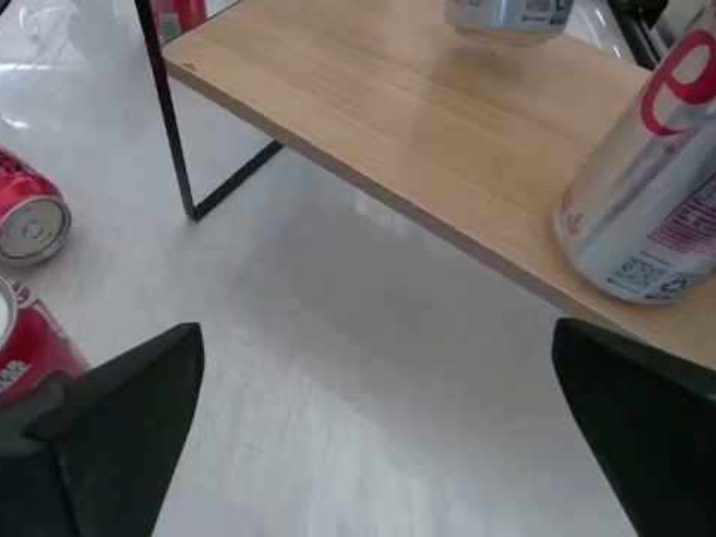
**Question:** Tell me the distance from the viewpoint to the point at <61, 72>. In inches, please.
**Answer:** 18.0 in.

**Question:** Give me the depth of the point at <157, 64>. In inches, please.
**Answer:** 10.3 in.

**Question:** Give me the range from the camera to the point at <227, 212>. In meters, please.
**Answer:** 0.391 m.

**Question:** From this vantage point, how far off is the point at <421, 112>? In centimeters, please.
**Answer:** 26.2 cm.

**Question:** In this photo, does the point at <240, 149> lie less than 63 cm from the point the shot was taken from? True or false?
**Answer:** True.

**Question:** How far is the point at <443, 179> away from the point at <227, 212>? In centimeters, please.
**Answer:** 21.4 cm.

